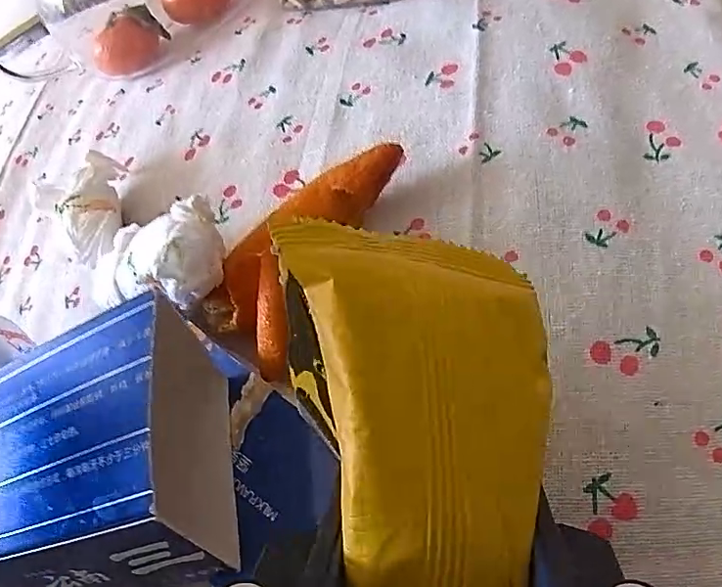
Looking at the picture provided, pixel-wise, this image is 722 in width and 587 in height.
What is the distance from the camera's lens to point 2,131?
0.36m

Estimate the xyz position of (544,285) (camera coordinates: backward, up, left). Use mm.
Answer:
(-161, 3, -50)

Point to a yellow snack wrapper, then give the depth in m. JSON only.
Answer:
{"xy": [442, 404], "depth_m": 0.090}

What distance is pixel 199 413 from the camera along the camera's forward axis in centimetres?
14.3

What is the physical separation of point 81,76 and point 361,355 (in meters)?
0.35

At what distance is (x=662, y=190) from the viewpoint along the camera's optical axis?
162 millimetres

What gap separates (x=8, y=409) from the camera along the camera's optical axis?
14.2cm

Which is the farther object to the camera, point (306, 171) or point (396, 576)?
point (306, 171)

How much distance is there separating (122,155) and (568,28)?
0.21 m

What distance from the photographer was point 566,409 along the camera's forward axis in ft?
0.47

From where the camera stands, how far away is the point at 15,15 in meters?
0.90

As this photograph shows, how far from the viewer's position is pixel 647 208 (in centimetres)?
16.1

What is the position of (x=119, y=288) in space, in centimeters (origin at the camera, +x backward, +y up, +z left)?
(-18.6, 0.3, 7.9)

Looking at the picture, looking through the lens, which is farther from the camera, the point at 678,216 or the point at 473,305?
the point at 678,216

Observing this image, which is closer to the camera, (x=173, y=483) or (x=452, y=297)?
(x=452, y=297)

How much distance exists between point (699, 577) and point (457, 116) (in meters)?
0.16

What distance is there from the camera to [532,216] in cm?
17.2

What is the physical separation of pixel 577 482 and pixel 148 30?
301 mm

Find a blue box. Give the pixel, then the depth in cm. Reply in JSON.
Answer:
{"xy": [70, 443], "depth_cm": 12.8}
